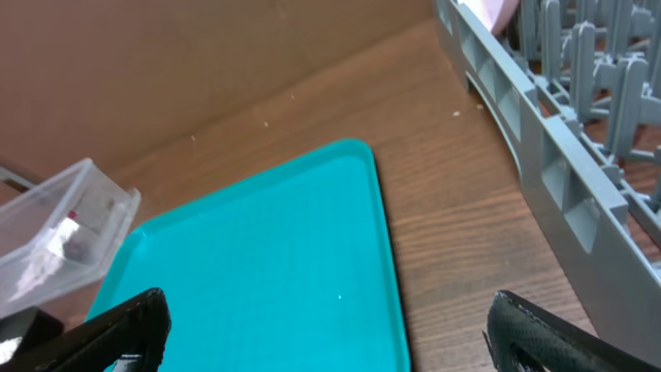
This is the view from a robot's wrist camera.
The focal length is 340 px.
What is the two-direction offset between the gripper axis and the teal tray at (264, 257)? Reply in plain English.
The in-plane displacement from the gripper axis to the teal tray at (264, 257) amounts to 0.071 meters to the left and 0.156 meters down.
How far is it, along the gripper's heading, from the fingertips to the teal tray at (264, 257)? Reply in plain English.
0.231 meters.
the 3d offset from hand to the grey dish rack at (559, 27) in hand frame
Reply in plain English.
0.194 meters to the right, 0.076 meters up and 0.240 meters forward to get there.
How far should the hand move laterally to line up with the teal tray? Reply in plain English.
Roughly 0.071 meters to the left for the teal tray.
